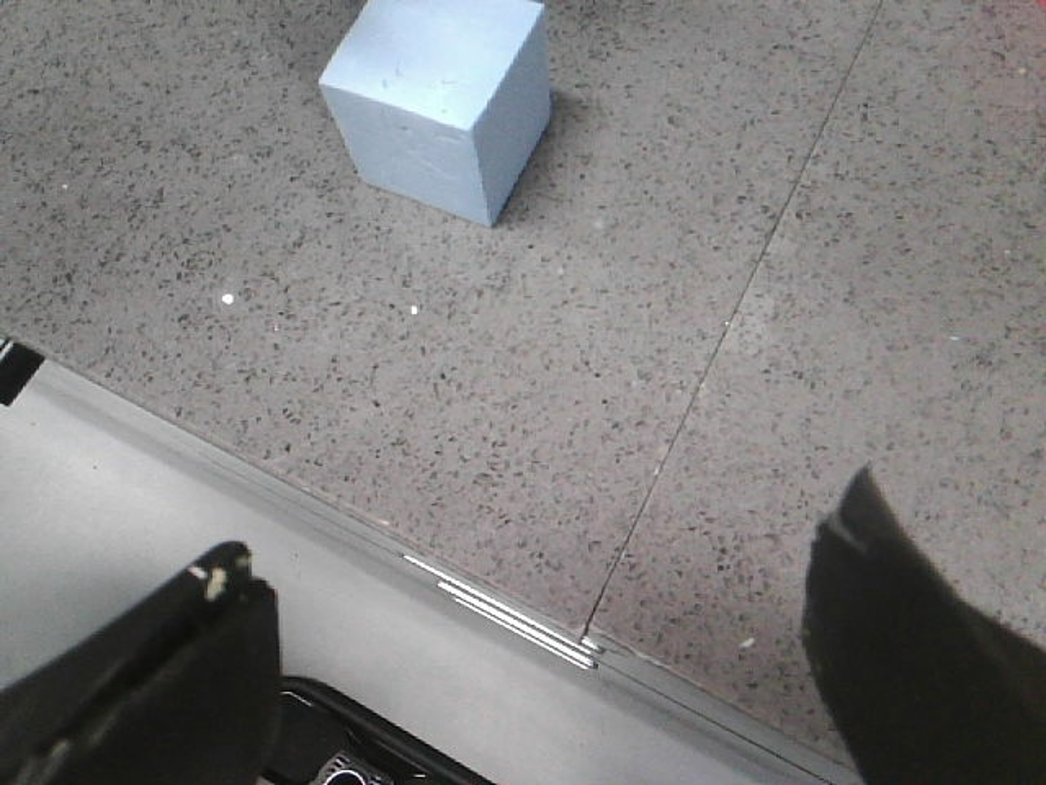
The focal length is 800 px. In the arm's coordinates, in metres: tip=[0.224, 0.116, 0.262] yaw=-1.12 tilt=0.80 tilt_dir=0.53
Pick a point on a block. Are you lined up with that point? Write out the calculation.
Block: at (433, 85)
Spot straight below the gripper: (602, 737)
Error right in the image ≈ -0.038 m
Error up in the image ≈ 0.183 m
Image right, in the arm's axes = (cos(yaw), sin(yaw)) = (cos(-1.12), sin(-1.12)) = (0.436, -0.900)
Image up, in the arm's axes = (-sin(yaw), cos(yaw)) = (0.900, 0.436)
Move = error right × image right + error up × image up = -0.038 × (0.436, -0.900) + 0.183 × (0.900, 0.436) = (0.148, 0.114) m
Target = tip + move = (0.224, 0.116) + (0.148, 0.114) = (0.372, 0.230) m
Distance to move = √(0.148² + 0.114²) = 0.187 m
Lined up (within 0.02 m)? 0.187 ≥ 0.02, so no
